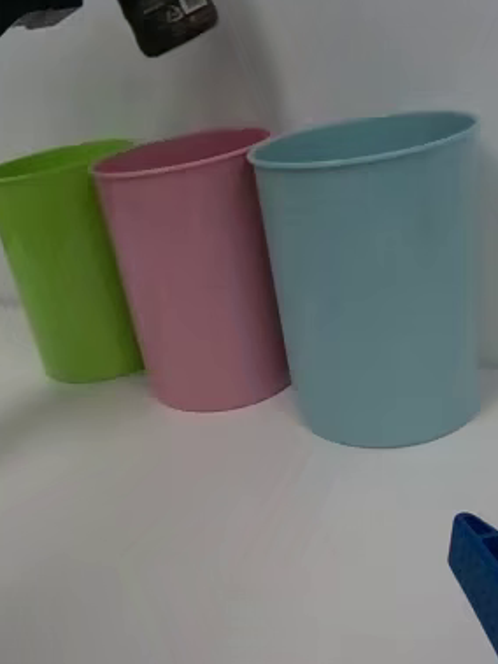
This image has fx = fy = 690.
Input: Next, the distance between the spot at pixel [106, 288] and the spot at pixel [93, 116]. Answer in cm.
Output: 18.9
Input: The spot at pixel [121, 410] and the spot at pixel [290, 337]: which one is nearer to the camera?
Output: spot at pixel [290, 337]
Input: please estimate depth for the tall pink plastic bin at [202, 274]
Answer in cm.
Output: 51.3
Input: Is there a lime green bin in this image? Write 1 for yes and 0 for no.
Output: 1
